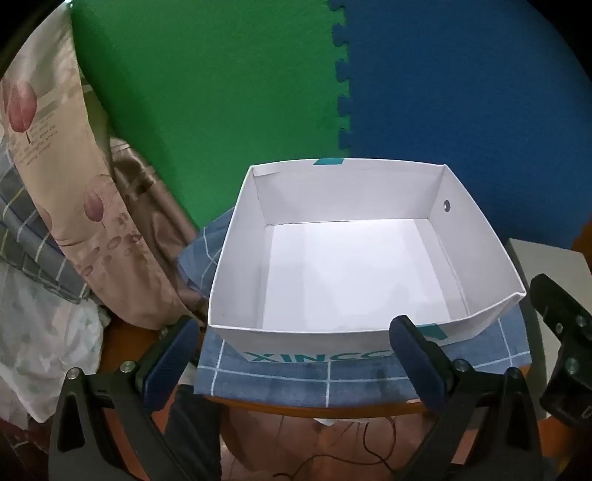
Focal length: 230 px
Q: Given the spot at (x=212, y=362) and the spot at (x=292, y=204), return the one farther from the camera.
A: The spot at (x=292, y=204).
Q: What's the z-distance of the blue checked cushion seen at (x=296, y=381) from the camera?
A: ~0.207 meters.
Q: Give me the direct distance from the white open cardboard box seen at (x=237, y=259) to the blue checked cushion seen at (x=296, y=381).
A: ~0.141 meters.
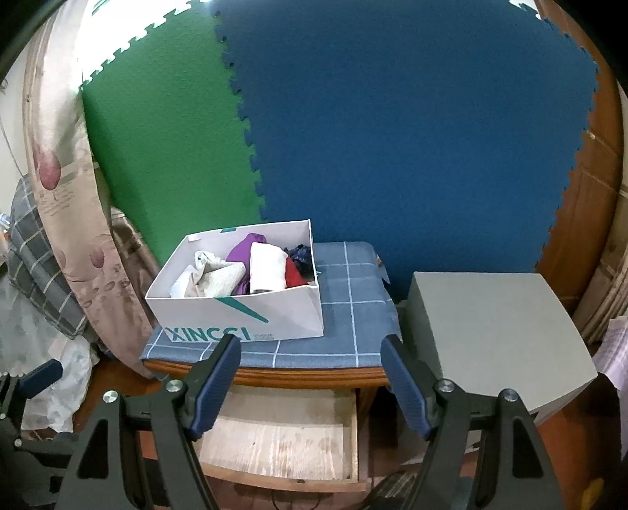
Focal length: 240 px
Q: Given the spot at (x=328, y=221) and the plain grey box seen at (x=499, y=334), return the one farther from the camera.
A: The spot at (x=328, y=221).
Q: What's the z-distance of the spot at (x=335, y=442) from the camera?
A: ~0.423 meters.
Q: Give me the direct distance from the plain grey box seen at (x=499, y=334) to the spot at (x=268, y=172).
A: ~0.673 meters.
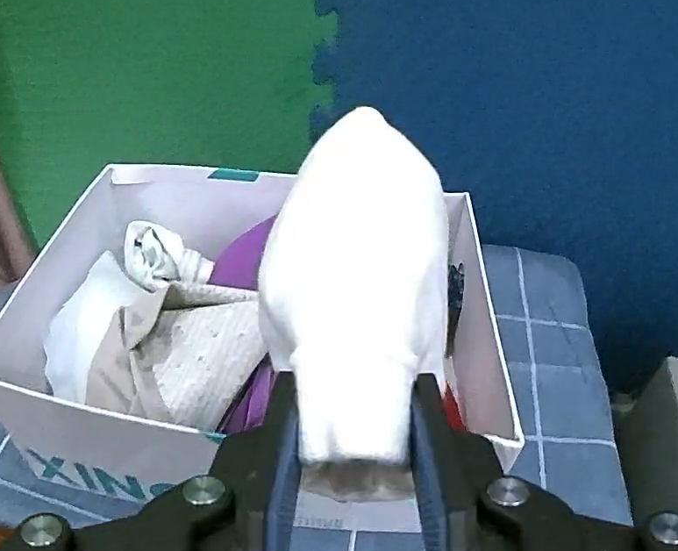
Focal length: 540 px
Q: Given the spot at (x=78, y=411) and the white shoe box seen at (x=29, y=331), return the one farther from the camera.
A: The white shoe box seen at (x=29, y=331).
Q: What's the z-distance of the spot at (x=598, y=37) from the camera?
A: ~0.413 meters.
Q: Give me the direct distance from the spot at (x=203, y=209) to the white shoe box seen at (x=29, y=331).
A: ~0.174 meters.
